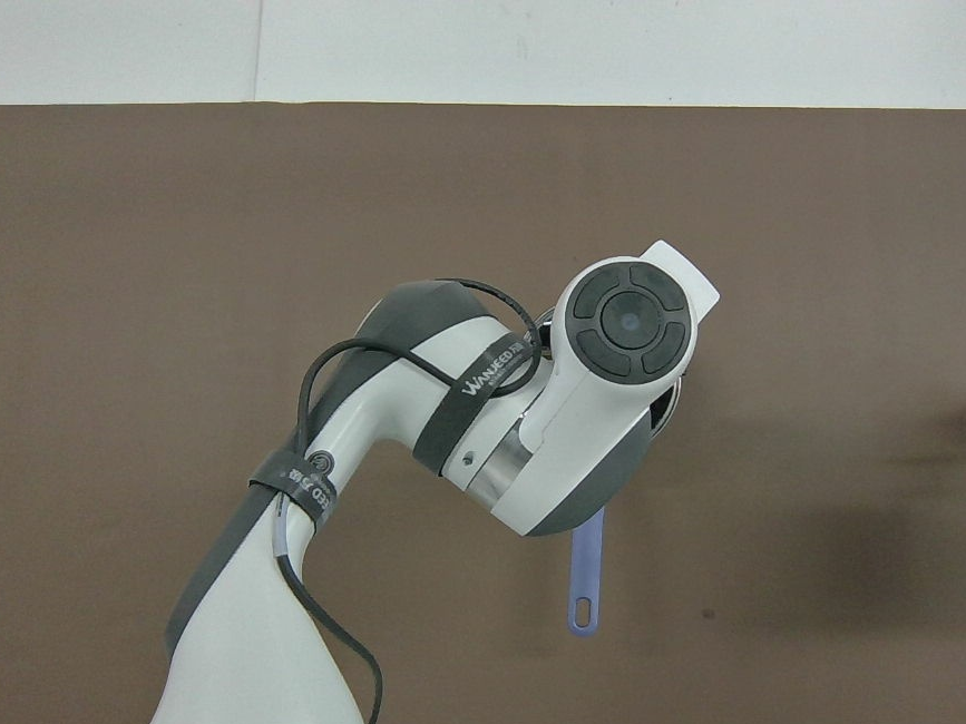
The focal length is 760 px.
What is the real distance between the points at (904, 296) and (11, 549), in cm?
105.3
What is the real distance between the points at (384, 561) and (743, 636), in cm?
40.9
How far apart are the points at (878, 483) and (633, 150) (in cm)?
48.8
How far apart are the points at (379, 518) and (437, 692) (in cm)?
20.1
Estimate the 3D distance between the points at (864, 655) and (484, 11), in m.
0.890
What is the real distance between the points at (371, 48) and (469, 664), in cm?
74.3
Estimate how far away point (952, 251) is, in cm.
90.6
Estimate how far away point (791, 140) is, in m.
0.929
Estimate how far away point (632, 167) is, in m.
0.925
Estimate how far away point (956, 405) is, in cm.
88.6
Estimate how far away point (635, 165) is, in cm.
92.5
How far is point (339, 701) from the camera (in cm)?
37.4
